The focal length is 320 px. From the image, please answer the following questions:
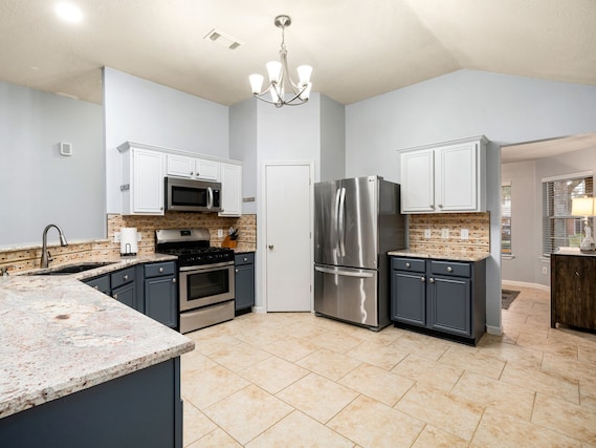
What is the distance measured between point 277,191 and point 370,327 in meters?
2.08

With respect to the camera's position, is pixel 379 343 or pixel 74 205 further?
pixel 74 205

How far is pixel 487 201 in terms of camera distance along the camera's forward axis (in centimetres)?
359

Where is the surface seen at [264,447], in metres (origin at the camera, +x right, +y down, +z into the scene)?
(-0.19, 1.27, 1.80)

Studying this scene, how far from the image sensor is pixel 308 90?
2588mm

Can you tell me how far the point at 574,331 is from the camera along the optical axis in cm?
373

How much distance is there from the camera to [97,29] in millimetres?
2802

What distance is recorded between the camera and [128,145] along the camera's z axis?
11.0ft

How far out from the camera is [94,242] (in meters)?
3.25

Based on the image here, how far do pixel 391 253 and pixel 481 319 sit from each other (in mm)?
1121

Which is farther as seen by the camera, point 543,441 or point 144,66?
point 144,66

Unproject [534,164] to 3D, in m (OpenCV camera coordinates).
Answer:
(4.45, -1.13, 6.20)

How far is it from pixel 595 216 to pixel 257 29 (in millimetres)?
5588

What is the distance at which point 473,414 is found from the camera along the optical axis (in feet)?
6.96

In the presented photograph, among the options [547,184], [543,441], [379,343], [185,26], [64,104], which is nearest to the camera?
[543,441]

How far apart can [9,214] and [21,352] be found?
392 centimetres

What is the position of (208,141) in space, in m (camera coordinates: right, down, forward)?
(-1.30, -1.21, 4.59)

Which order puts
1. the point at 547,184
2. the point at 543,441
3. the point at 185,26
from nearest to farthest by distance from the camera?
the point at 543,441, the point at 185,26, the point at 547,184

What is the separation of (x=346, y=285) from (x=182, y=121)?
3.05 m

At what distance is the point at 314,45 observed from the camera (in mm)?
3174

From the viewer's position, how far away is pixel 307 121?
433 cm

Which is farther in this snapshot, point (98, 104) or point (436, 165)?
point (98, 104)

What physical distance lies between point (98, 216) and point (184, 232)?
1590 millimetres
